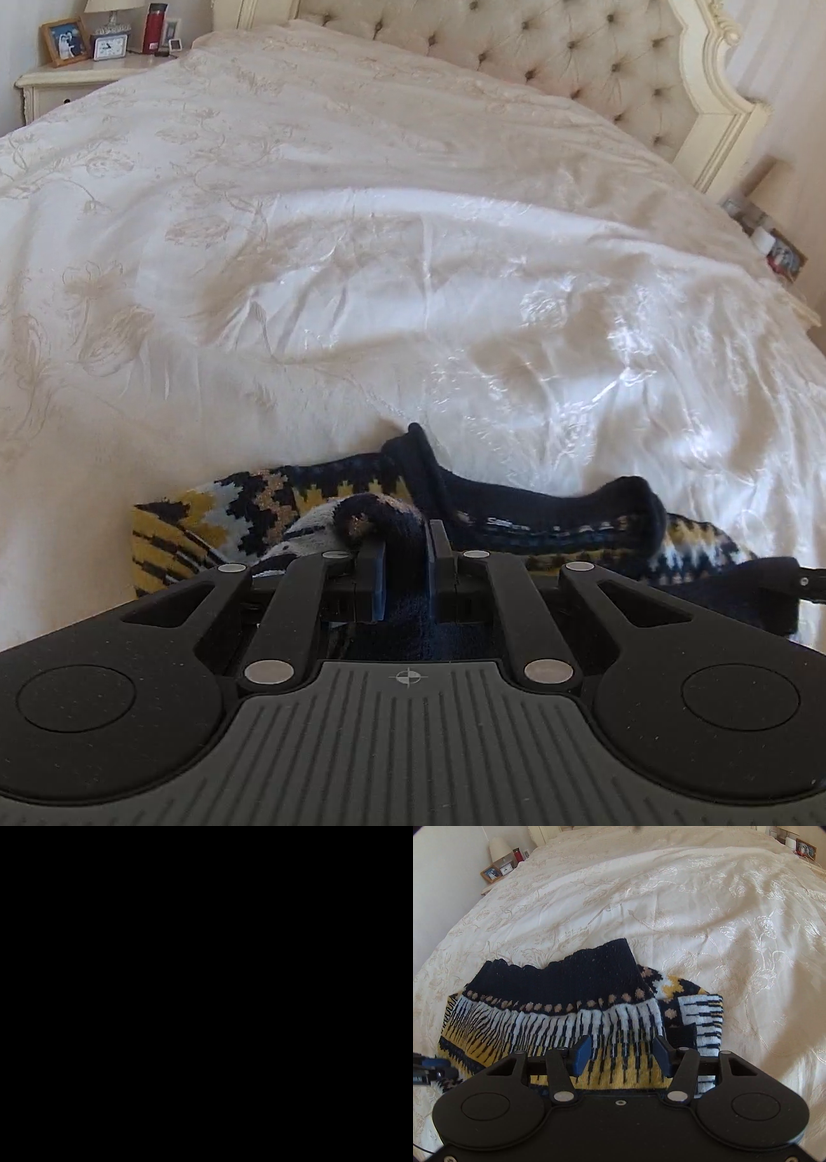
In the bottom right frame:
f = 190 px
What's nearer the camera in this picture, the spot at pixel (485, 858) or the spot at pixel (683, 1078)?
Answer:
spot at pixel (683, 1078)
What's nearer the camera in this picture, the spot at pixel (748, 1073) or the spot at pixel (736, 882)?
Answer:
spot at pixel (748, 1073)
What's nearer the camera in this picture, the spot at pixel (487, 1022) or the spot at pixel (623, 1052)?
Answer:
spot at pixel (623, 1052)
